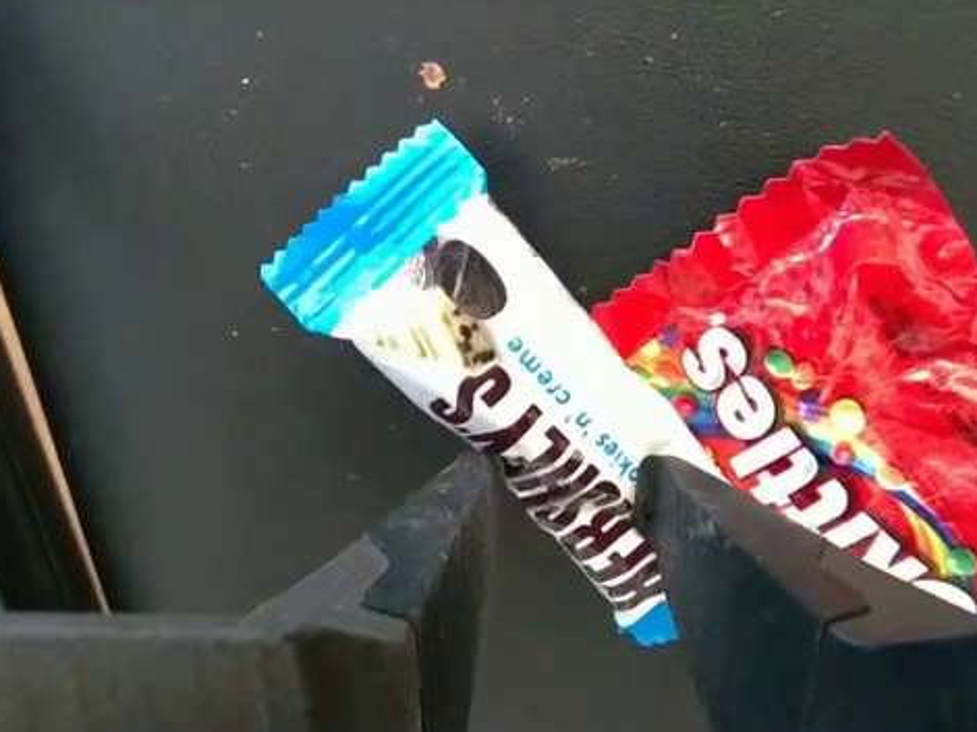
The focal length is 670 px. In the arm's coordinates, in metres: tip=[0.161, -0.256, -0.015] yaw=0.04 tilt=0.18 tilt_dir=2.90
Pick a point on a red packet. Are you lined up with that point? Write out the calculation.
Red packet: at (853, 386)
Spot straight below the gripper: (587, 487)
Offset right in the image: about 0.037 m
Offset up in the image: about 0.021 m
Image right, in the arm's axes = (cos(yaw), sin(yaw)) = (cos(0.04), sin(0.04)) = (0.999, 0.040)
Image up, in the arm's axes = (-sin(yaw), cos(yaw)) = (-0.040, 0.999)
Move = offset right * image right + offset up * image up = 0.037 * (0.999, 0.040) + 0.021 * (-0.040, 0.999) = (0.036, 0.022) m
Goal = tip + move = (0.161, -0.256) + (0.036, 0.022) = (0.197, -0.234) m
Distance to move = sqrt(0.036^2 + 0.022^2) = 0.042 m
Lined up (within 0.02 m)? 0.042 >= 0.02, so no
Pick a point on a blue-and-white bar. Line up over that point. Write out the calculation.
Blue-and-white bar: at (478, 386)
Spot straight below the gripper: (587, 487)
Offset right in the image: about -0.015 m
Offset up in the image: about 0.020 m
Image right, in the arm's axes = (cos(yaw), sin(yaw)) = (cos(0.04), sin(0.04)) = (0.999, 0.040)
Image up, in the arm's axes = (-sin(yaw), cos(yaw)) = (-0.040, 0.999)
Move = offset right * image right + offset up * image up = -0.015 * (0.999, 0.040) + 0.020 * (-0.040, 0.999) = (-0.016, 0.019) m
Goal = tip + move = (0.161, -0.256) + (-0.016, 0.019) = (0.145, -0.237) m
Distance to move = sqrt((-0.016)^2 + 0.019^2) = 0.025 m
Already lined up (within 0.02 m)? 0.025 >= 0.02, so no
